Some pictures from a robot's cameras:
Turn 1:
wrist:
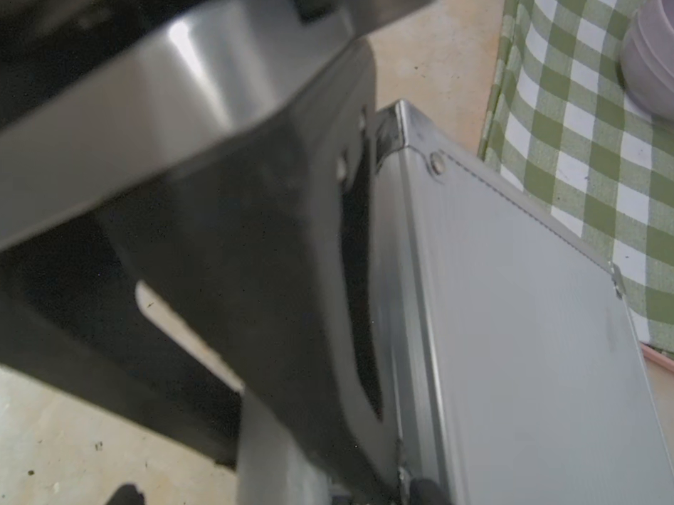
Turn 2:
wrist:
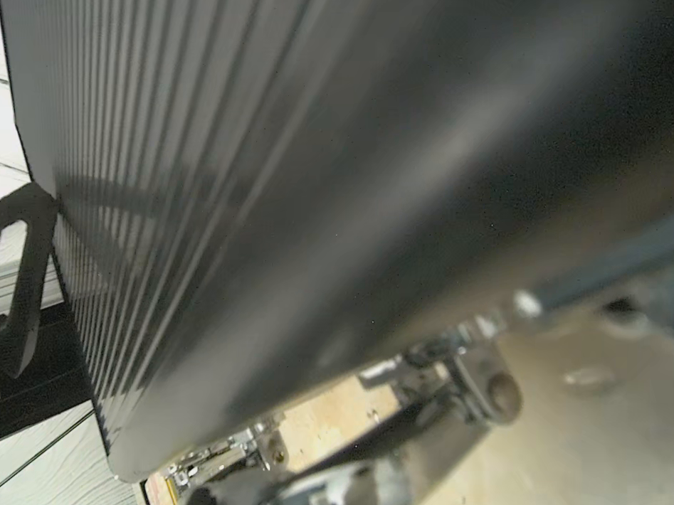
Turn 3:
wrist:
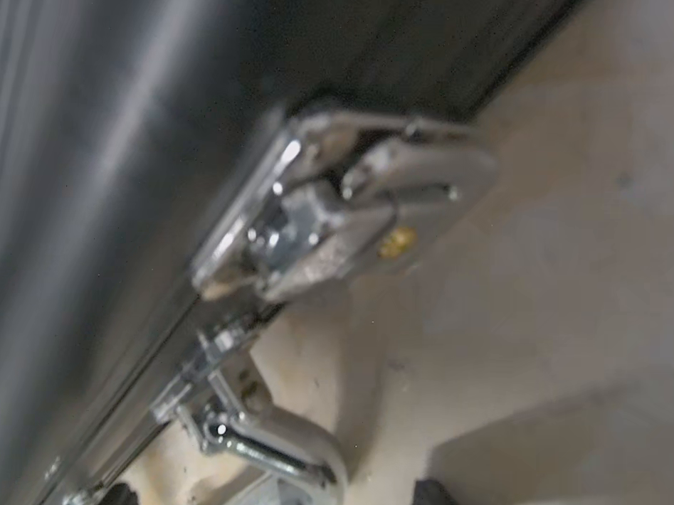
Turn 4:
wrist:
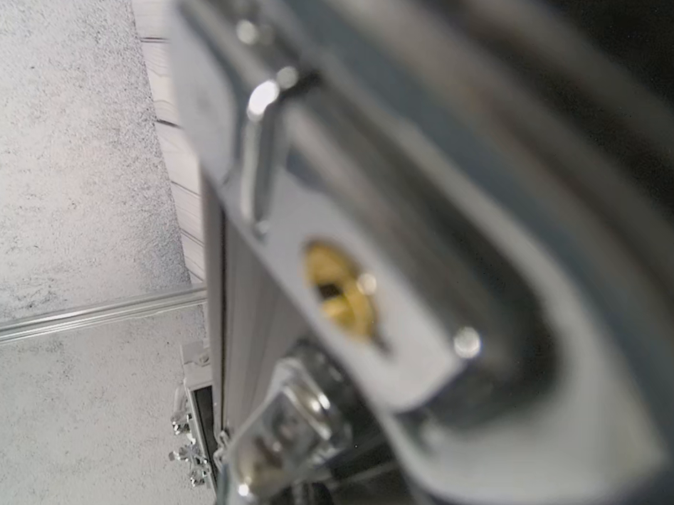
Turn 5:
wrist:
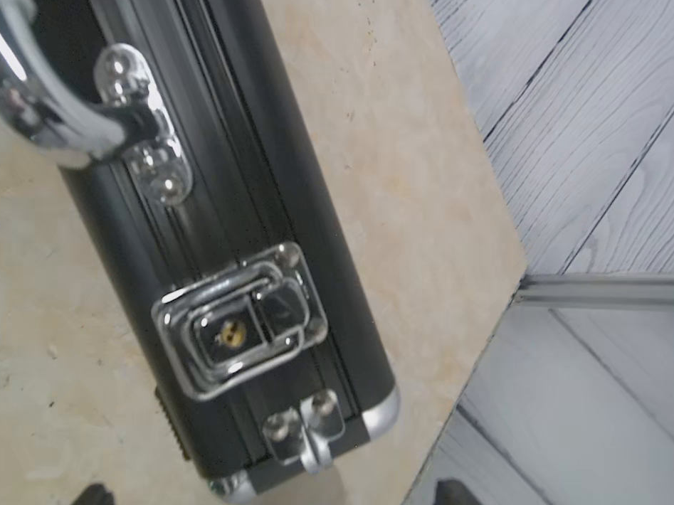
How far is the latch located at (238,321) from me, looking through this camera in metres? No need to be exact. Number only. 0.12
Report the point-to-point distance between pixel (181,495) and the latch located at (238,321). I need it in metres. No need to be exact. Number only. 0.24
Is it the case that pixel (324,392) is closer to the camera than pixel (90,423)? yes
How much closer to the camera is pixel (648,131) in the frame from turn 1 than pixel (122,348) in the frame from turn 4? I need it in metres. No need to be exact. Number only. 0.50
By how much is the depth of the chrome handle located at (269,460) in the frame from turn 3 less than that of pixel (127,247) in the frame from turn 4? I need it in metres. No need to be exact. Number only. 0.72
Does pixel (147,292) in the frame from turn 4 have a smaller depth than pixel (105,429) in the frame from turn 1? no
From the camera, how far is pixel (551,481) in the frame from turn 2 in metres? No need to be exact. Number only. 0.10
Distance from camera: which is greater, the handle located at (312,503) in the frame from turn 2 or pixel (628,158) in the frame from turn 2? handle located at (312,503) in the frame from turn 2
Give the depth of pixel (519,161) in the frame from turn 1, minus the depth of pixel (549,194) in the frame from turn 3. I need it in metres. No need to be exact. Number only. 0.27
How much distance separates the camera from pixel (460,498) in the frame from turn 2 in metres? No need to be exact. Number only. 0.12
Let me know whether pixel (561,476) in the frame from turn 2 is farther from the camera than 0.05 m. yes
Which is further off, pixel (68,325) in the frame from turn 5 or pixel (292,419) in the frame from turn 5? pixel (68,325) in the frame from turn 5
